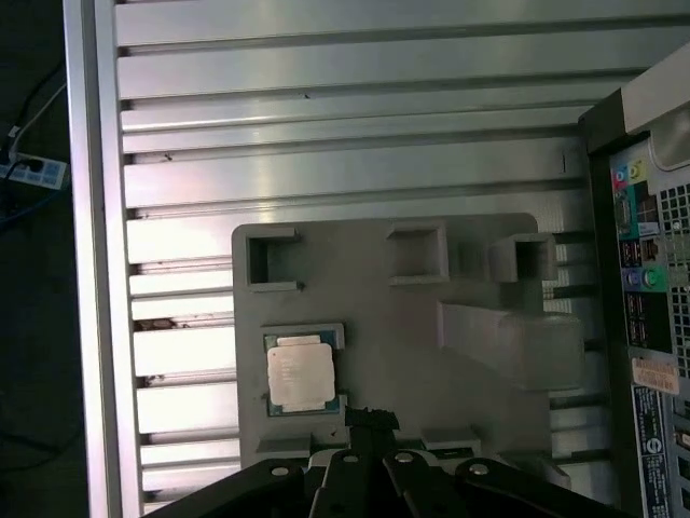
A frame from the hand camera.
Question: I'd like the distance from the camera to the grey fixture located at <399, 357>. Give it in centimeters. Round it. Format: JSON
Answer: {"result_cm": 30}

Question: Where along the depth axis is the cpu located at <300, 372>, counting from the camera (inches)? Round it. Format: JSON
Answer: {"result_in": 11}

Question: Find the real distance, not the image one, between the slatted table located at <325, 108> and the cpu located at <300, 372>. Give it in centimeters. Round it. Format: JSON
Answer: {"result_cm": 19}

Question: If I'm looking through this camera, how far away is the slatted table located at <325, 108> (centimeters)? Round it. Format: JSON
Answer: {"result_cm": 31}

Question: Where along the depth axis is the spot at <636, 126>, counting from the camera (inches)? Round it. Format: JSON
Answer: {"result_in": 10}

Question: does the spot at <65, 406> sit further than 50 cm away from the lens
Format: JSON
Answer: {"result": true}

